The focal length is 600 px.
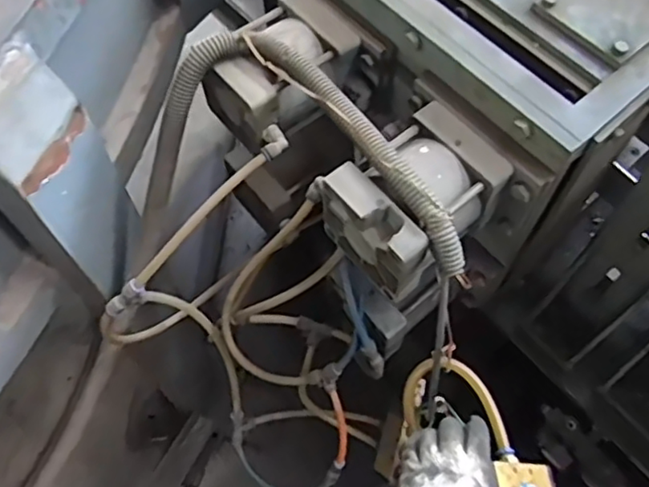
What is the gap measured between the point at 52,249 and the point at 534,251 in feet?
2.398

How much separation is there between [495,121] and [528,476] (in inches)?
15.13

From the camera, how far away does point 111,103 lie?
3.131ft

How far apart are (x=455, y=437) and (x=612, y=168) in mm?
541

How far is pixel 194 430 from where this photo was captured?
1.569 m

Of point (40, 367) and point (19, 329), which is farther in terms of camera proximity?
point (40, 367)

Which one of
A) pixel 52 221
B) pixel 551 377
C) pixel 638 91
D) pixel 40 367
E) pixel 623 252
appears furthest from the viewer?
pixel 40 367

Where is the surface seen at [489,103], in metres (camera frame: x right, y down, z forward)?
(0.197, -0.167, 0.682)

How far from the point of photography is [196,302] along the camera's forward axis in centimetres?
90.6

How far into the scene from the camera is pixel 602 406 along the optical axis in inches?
38.19

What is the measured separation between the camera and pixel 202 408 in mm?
1521

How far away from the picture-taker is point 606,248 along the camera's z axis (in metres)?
0.873

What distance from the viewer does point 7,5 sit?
66.7 centimetres

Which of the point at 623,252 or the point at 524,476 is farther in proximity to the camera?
the point at 623,252

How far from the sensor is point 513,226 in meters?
0.751

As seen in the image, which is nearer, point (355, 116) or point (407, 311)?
point (355, 116)

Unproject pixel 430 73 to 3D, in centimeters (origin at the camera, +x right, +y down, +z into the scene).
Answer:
(13.5, -21.7, 73.0)

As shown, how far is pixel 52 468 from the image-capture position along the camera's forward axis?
3.458ft

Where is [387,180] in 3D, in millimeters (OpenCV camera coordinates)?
(71, -72, 657)

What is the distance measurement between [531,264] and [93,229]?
0.692 metres

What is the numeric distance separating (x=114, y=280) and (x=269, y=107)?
37.7cm

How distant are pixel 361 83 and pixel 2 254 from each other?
0.517 metres

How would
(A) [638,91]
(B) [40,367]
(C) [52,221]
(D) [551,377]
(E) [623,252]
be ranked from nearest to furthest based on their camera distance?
(A) [638,91], (C) [52,221], (E) [623,252], (D) [551,377], (B) [40,367]
